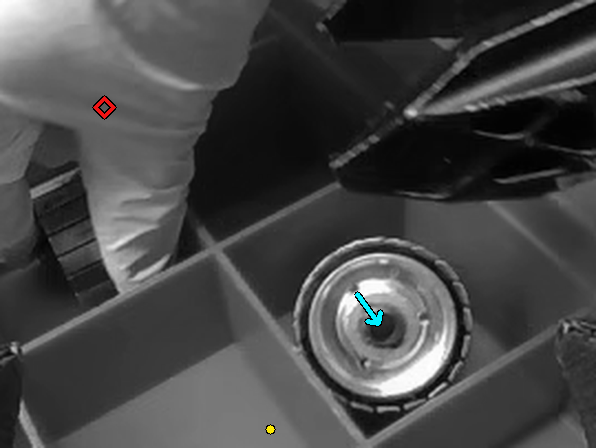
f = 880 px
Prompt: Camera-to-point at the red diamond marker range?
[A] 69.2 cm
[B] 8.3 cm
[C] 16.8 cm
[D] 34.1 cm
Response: C

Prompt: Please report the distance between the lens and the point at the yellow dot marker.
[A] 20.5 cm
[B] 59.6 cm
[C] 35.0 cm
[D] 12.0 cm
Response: A

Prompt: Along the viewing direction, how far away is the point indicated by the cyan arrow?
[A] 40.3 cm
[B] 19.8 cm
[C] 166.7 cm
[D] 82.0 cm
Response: B

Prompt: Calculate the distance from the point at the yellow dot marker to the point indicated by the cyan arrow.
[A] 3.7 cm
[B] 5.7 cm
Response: A

